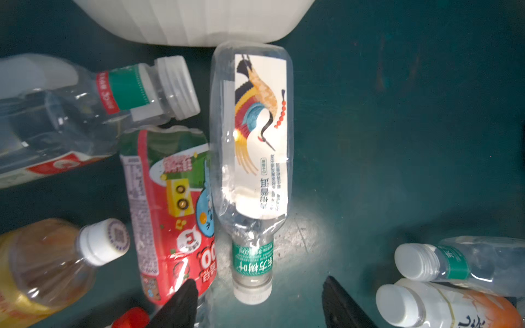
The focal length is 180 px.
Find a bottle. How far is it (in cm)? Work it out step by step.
Location: (474, 258)
Edges: (459, 285), (461, 236)
Span in the image = sqrt((461 - 459)^2 + (285 - 236)^2) = 49 px
Physical span: about 6.4 cm
Depth = focal length * physical span / span in the image = 180 * 6.4 / 49 = 23.5 cm
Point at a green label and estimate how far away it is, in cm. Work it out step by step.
Location: (252, 258)
Edges: (232, 259), (272, 258)
Span in the image = sqrt((272 - 232)^2 + (259 - 258)^2) = 40 px
Physical span: about 3.7 cm
Depth = focal length * physical span / span in the image = 180 * 3.7 / 40 = 16.6 cm
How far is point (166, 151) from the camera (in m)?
0.12
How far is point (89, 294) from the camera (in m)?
0.18
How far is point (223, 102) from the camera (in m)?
0.13
